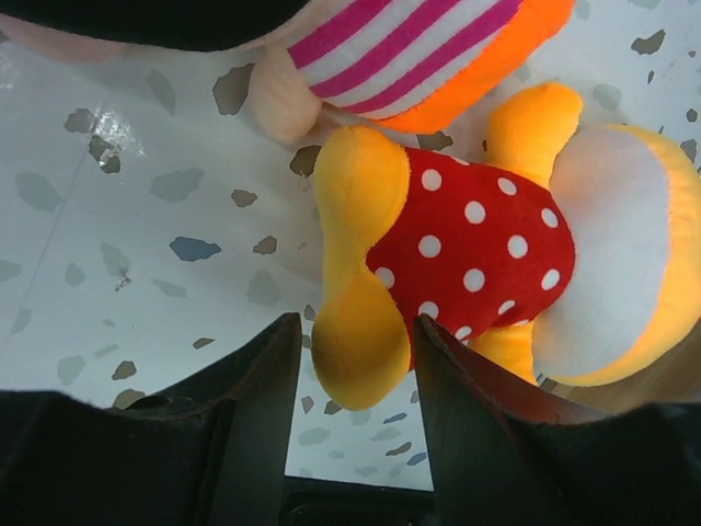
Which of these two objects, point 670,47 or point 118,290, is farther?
point 670,47

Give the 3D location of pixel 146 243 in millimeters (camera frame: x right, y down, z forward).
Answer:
(-86, -10, 174)

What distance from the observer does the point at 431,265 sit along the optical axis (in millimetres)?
151

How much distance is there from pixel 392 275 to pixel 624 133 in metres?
0.112

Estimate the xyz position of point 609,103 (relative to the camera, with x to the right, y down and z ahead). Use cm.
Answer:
(12.6, -8.4, 21.5)

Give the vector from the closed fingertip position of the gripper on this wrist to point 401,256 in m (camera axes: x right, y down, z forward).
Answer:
(0.016, -0.022, 0.002)

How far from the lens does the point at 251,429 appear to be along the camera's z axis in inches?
3.33

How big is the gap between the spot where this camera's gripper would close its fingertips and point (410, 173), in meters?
0.055

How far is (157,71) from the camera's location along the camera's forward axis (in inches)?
5.76

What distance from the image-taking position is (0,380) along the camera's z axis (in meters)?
0.181

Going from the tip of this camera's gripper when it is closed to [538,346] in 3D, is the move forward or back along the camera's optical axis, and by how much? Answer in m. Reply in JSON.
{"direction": "forward", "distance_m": 0.032}

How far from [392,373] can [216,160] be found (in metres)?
0.105

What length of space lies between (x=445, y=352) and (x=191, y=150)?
121mm

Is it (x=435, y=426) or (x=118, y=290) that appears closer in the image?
(x=435, y=426)

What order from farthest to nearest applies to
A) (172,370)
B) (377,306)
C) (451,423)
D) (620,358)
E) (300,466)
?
1. (300,466)
2. (172,370)
3. (620,358)
4. (377,306)
5. (451,423)

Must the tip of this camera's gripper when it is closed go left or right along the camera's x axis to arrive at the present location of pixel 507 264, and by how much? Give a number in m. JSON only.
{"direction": "right", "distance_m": 0.054}

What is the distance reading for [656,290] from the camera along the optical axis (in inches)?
6.24

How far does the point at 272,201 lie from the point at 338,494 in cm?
21.7

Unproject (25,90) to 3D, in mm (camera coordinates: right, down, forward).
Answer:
(-108, -58, 137)

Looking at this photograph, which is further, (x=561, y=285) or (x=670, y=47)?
(x=670, y=47)

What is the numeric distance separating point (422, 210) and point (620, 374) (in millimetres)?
113

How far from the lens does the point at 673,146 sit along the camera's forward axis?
0.170 m

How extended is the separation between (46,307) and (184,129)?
9.3cm

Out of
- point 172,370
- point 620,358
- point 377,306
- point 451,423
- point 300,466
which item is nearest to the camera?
point 451,423

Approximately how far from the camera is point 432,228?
5.91 inches

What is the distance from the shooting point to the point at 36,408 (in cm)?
3.4

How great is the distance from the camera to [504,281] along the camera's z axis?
154 millimetres
